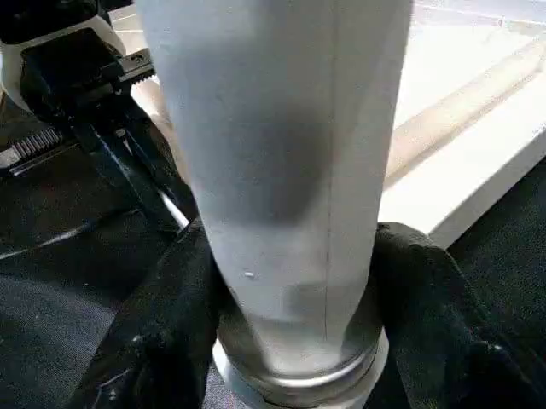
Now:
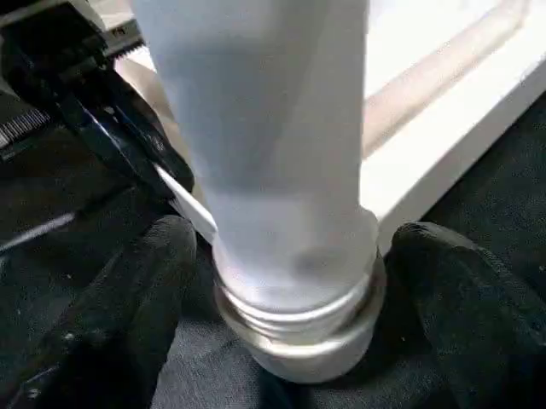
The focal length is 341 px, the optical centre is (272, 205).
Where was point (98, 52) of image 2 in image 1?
[115, 78]
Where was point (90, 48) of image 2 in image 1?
[108, 75]
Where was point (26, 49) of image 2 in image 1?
[45, 75]
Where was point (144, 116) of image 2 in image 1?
[154, 143]
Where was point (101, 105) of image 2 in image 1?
[113, 130]
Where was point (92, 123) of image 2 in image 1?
[102, 149]
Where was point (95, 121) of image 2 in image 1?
[105, 146]
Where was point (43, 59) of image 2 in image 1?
[61, 84]
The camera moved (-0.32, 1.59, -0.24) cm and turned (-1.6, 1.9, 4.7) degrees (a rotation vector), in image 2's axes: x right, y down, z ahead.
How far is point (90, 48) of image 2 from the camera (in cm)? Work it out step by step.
In image 1: (108, 75)
Lens distortion: small
Without the rotation = (108, 75) rotated by (1.6, -1.9, -4.7) degrees = (81, 76)
Parallax in y = 76 - 48 = 28 px
Pixels from centre = 76 - 205 = -129 px
Depth = (focal length * move down - pixels from centre * move ahead) / parallax = (341 * 1.59 - (-129) * (-0.24)) / 28 = (542.19 - 30.96) / 28 = 511.23 / 28 = 18.3 cm
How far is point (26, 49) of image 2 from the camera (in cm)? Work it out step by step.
In image 1: (45, 75)
Lens distortion: small
Without the rotation = (45, 75) rotated by (1.6, -1.9, -4.7) degrees = (15, 81)
Parallax in y = 81 - 49 = 32 px
Pixels from centre = 81 - 205 = -124 px
Depth = (focal length * move down - pixels from centre * move ahead) / parallax = (341 * 1.59 - (-124) * (-0.24)) / 32 = (542.19 - 29.76) / 32 = 512.43 / 32 = 16.0 cm
